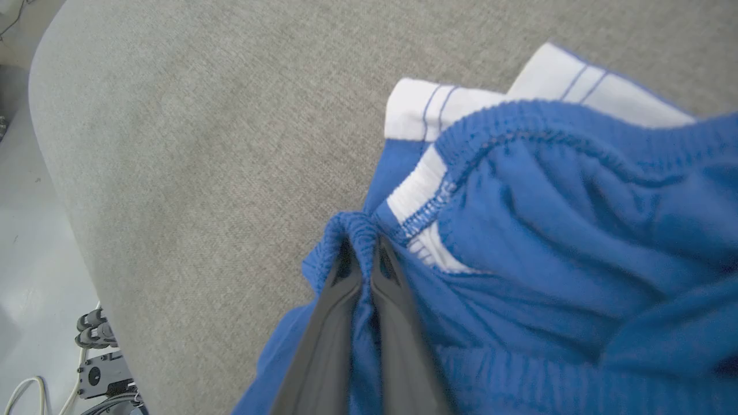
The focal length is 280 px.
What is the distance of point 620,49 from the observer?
0.083 metres

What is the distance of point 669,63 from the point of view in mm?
80

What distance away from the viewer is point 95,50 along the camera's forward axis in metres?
0.166

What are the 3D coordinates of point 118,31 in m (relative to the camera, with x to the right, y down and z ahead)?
(-0.149, -0.106, 0.163)

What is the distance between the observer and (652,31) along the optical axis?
82 mm

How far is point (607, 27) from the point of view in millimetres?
86

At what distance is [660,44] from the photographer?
0.266 feet

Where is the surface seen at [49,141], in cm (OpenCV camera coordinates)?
(-19.4, -4.1, 16.5)

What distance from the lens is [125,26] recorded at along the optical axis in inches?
6.38

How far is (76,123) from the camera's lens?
165mm

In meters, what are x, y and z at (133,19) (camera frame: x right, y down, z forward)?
(-0.137, -0.111, 0.160)

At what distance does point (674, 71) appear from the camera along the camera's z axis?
80mm
